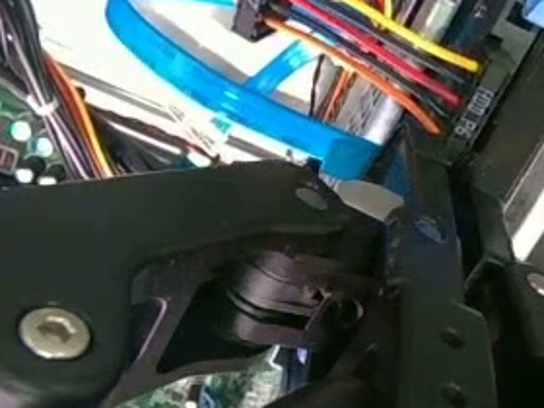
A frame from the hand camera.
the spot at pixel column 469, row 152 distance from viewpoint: 16 cm
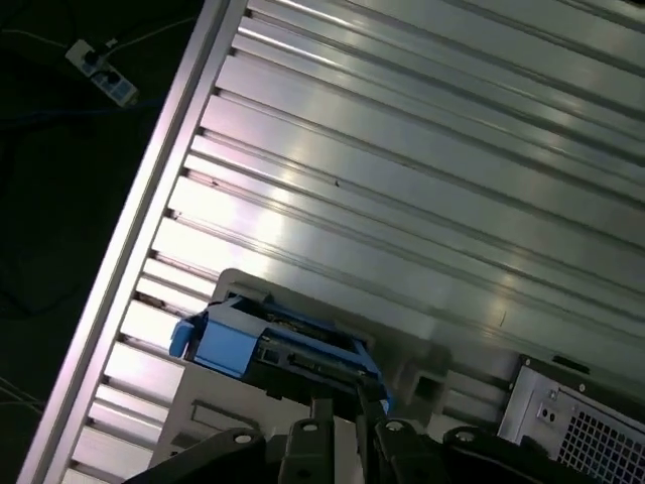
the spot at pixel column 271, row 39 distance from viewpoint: 37 cm
